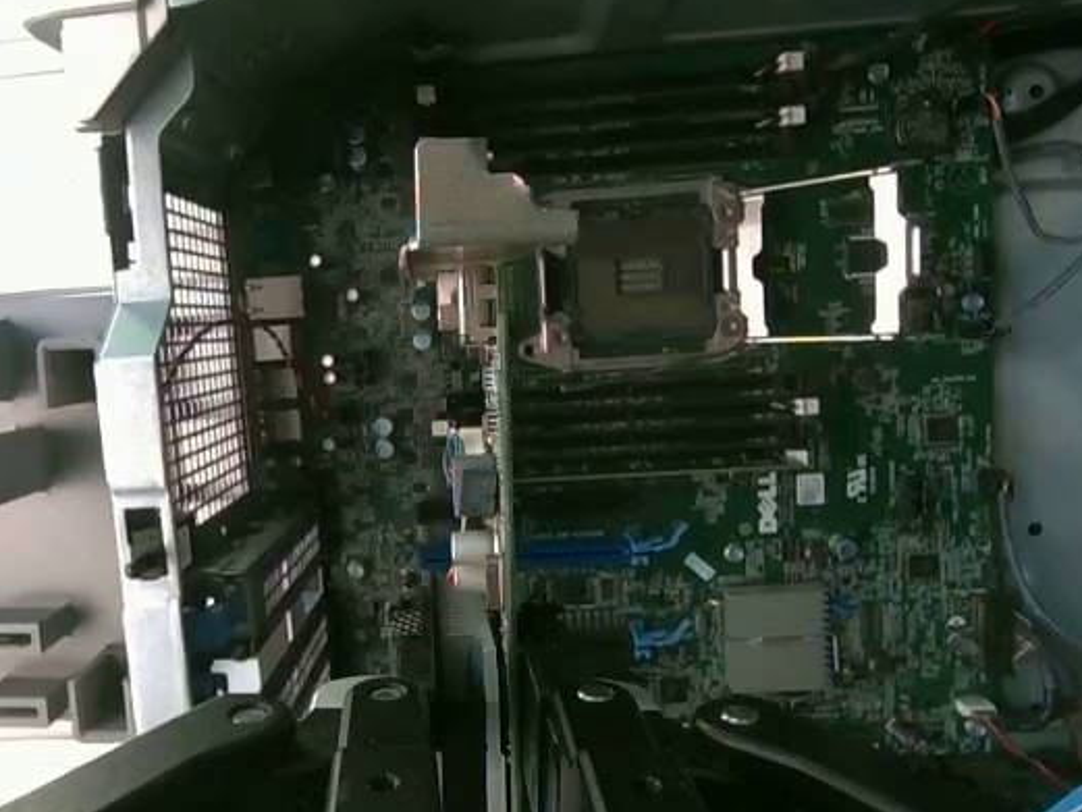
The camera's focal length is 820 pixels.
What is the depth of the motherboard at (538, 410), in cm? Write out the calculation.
Physical size: about 30.5 cm
Edge pixels: (261, 422), (991, 392)
Size in the image = sqrt((991 - 261)^2 + (422 - 392)^2) = 731 px
Depth = focal length * physical size / size in the image = 820 * 30.5 / 731 = 34.2 cm
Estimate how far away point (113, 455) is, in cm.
21.5
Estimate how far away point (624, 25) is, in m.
0.309
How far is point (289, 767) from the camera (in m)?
0.098
